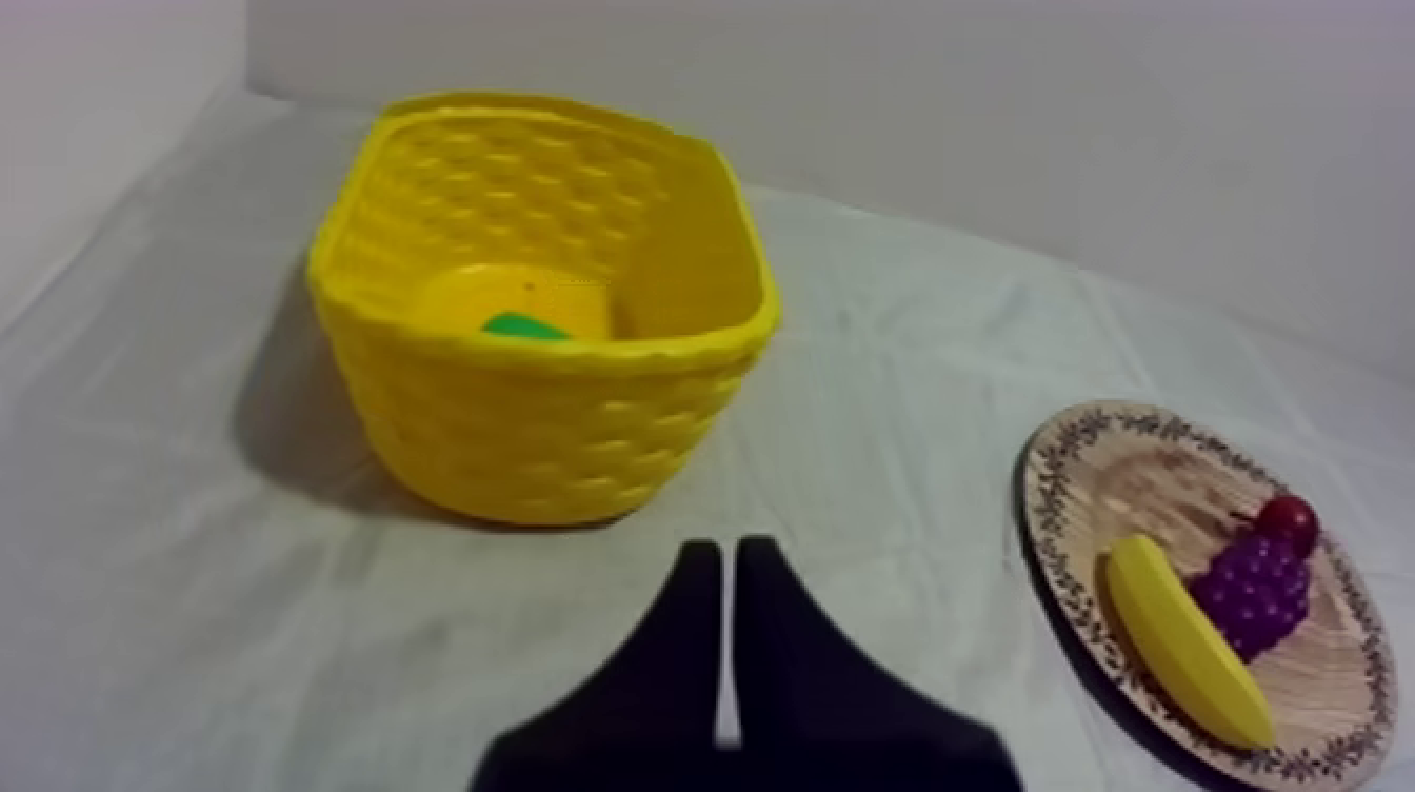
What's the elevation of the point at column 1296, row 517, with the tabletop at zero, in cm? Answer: It's 4.5 centimetres up.
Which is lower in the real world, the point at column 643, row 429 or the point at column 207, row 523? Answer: The point at column 207, row 523 is lower.
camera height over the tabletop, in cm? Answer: The camera is at 28.2 centimetres.
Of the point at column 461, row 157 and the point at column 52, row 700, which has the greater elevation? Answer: The point at column 461, row 157 is higher.
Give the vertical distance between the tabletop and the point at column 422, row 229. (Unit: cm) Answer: It's 3.6 centimetres up.
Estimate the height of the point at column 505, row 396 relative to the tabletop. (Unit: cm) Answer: It's 8.7 centimetres up.
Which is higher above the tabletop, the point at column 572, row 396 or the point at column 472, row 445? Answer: It's the point at column 572, row 396.
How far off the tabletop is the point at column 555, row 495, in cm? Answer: Its height is 2.8 centimetres.
